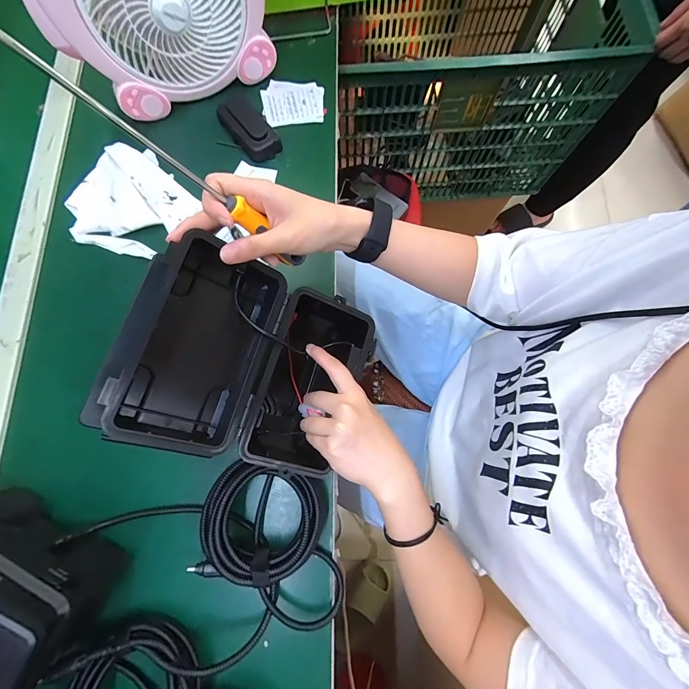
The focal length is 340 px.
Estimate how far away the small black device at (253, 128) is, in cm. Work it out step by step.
Opposite edges: (225, 100), (273, 158)
Real span: about 11.1 cm
Apparent span = sqrt((273 - 225)^2 + (158 - 100)^2) = 75 px
Distance = focal length * real span / apparent span = 340 * 11.1 / 75 = 50.3 cm
